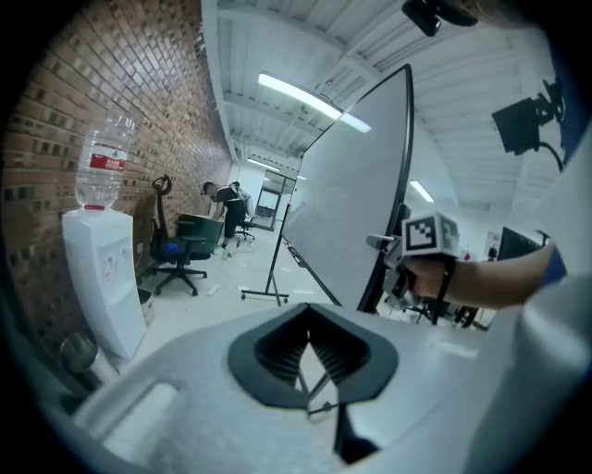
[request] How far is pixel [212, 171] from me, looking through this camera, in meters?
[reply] Approximately 2.497 meters.
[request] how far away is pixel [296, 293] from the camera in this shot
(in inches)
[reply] 69.3 inches from the camera.
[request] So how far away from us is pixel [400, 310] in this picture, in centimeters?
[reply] Looks like 186.5 centimeters.
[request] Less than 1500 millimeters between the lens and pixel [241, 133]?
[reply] Nope
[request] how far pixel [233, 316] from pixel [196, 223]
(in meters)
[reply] About 1.351 meters apart.
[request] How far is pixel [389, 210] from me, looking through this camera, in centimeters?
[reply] 28.7 centimeters.
